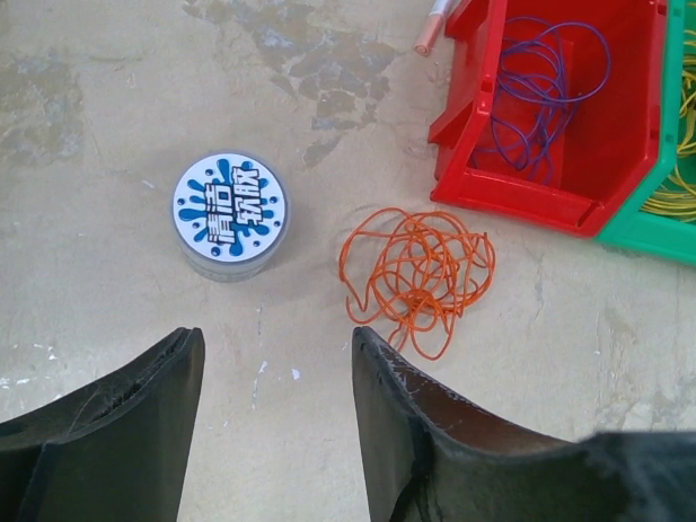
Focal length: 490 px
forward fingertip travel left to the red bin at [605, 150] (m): 0.19
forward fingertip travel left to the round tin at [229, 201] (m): 0.11
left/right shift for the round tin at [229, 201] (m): left by 0.03
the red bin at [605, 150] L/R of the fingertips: right
